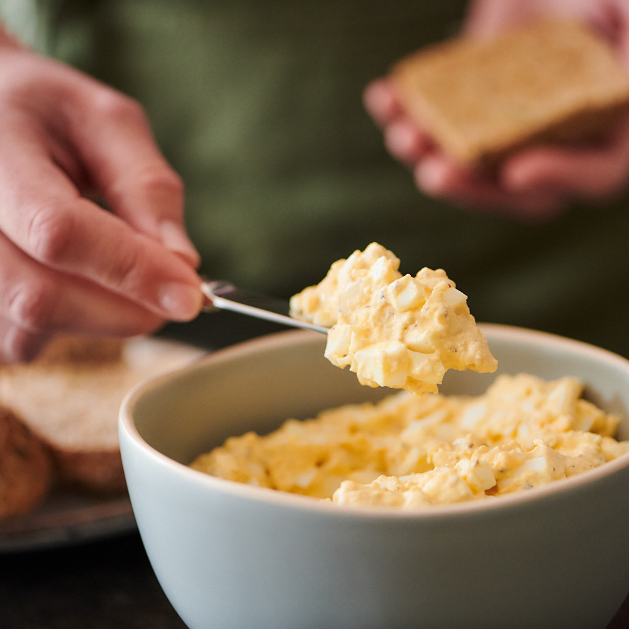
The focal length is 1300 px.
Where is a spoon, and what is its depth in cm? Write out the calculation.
Location: (253, 305)
Endpoints: (202, 287), (328, 330)
Size in pixels = √((328 − 202)² + (330 − 287)²) = 133 px
Physical size ≈ 3.7 cm
Distance from the camera = focal length × physical size ÷ size in pixels = 1300 × 3.7 ÷ 133 = 36.2 cm
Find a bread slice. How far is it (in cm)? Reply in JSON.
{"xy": [515, 90], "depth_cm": 65.5}
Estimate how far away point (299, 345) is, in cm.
36.7
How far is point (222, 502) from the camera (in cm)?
28.1
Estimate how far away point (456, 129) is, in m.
0.623
